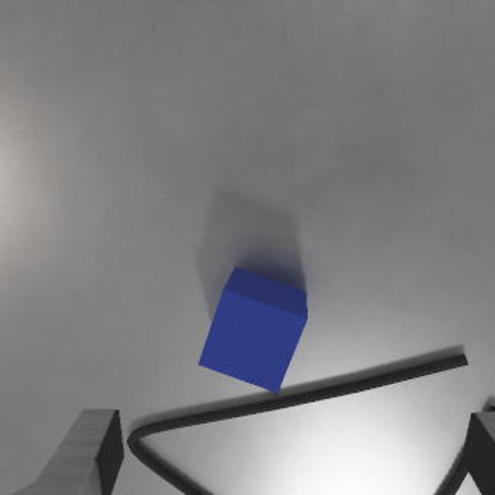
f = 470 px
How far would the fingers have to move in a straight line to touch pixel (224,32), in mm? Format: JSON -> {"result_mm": 159}
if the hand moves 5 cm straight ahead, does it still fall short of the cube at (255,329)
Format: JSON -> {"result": true}
